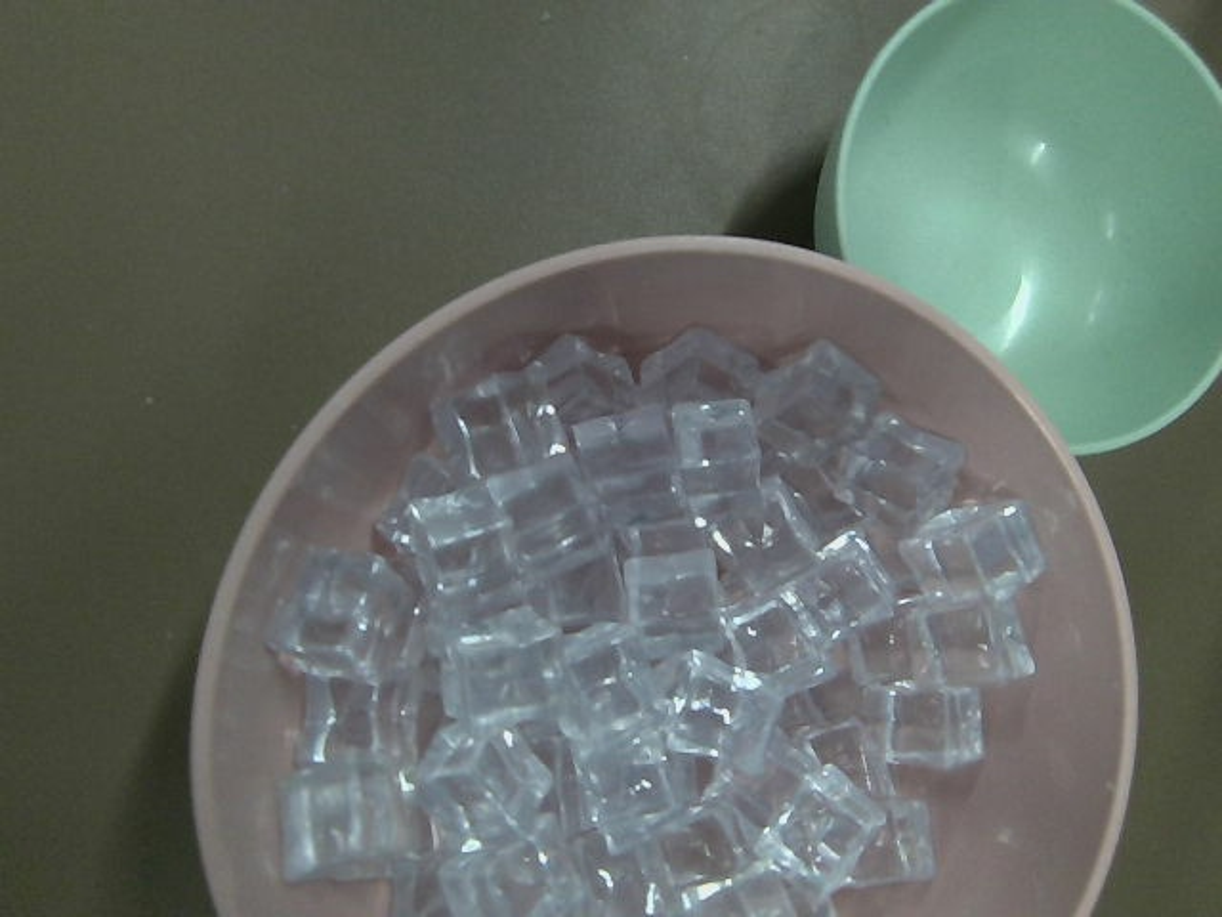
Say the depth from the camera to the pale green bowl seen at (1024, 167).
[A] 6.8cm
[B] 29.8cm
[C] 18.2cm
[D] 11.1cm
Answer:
[B] 29.8cm
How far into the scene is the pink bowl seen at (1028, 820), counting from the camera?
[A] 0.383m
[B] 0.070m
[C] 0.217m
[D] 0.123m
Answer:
[C] 0.217m
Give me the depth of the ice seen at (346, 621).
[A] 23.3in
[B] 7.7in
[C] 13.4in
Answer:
[B] 7.7in
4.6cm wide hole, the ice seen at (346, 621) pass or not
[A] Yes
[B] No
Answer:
[A] Yes
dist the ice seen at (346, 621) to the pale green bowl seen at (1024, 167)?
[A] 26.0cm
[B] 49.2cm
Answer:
[A] 26.0cm
